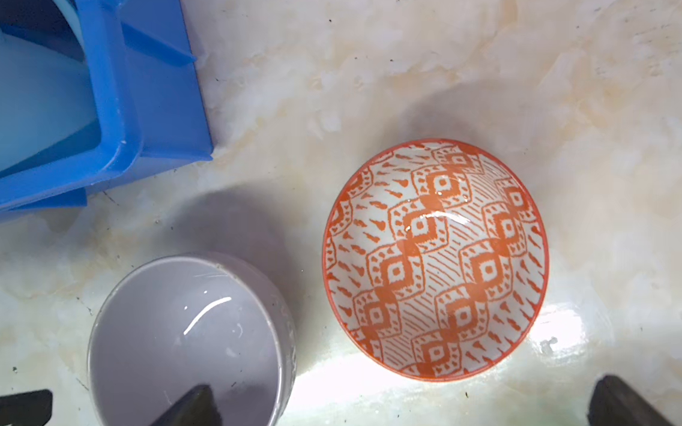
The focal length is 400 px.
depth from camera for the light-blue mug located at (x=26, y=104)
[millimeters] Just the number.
232
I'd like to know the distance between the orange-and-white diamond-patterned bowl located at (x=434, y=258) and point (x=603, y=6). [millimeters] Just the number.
185
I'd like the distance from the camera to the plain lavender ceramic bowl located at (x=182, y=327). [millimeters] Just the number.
314
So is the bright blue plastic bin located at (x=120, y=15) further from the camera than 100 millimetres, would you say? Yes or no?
Yes
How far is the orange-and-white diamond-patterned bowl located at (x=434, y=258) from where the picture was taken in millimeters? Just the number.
253
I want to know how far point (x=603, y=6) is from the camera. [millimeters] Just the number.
221
